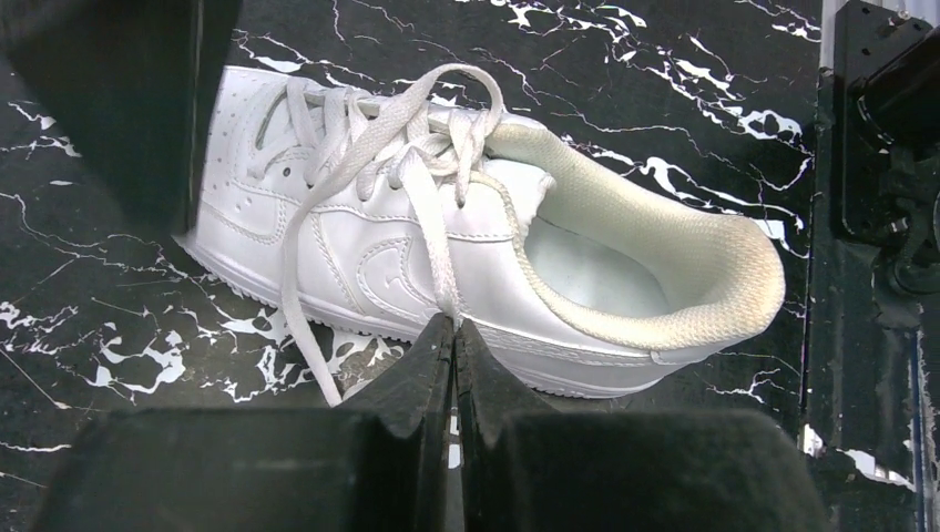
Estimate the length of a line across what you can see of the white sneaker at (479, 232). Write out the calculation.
Real size: about 23.2 cm
Edges: (184, 237), (758, 229)
Apparent size = sqrt((758 - 184)^2 + (237 - 229)^2) = 574 px
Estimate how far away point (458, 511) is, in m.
0.22
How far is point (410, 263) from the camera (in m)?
0.18
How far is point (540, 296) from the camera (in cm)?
16.1
